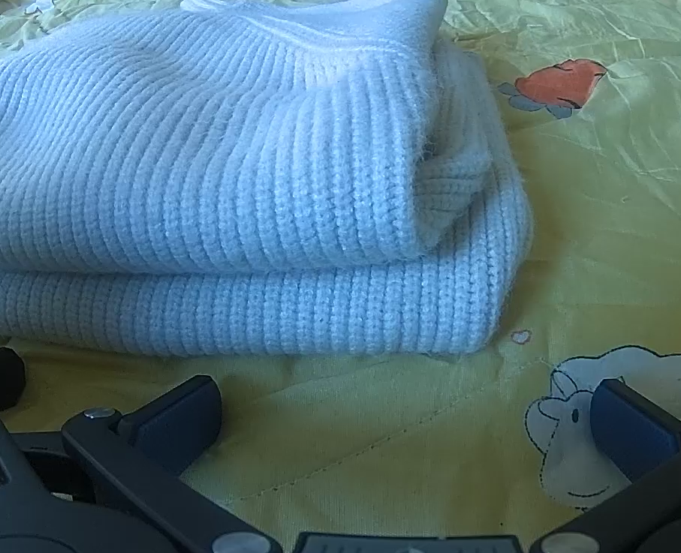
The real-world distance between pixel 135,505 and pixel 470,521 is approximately 8.1 cm.
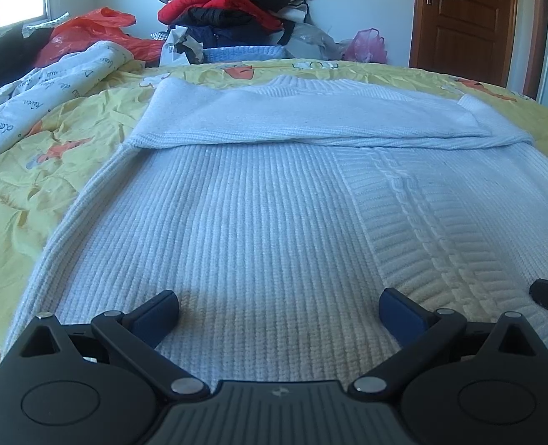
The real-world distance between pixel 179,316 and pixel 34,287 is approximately 8.4 cm.
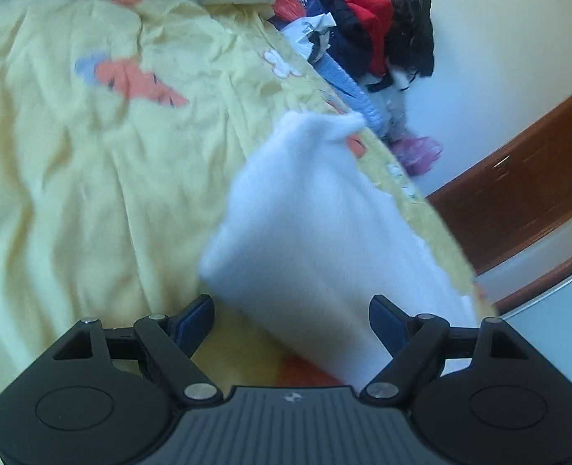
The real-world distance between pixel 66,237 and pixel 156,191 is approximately 6.2 cm.
